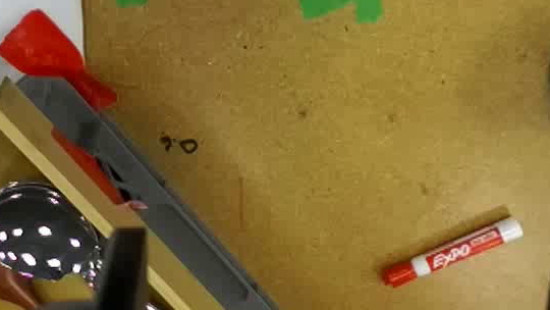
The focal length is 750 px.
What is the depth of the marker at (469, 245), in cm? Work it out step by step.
Actual span ≈ 12.0 cm
Endpoints: (384, 280), (519, 225)
Apparent span = sqrt((519 - 384)^2 + (280 - 225)^2) = 146 px
Depth = focal length * actual span / apparent span = 750 * 12.0 / 146 = 61.6 cm
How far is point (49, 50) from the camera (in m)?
0.536
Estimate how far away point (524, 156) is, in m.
0.608
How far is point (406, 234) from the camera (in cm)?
63.6
